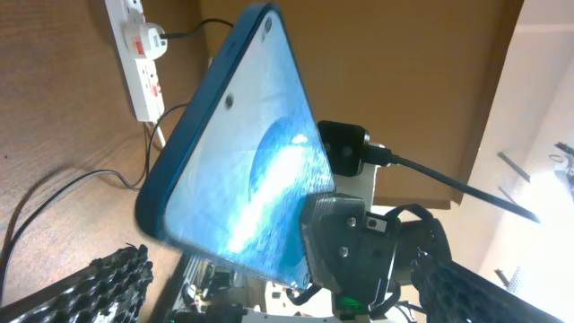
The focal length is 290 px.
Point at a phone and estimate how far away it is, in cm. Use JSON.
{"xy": [239, 169], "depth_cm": 8.5}
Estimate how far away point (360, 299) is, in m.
0.192
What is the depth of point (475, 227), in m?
2.781
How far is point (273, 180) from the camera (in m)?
0.110
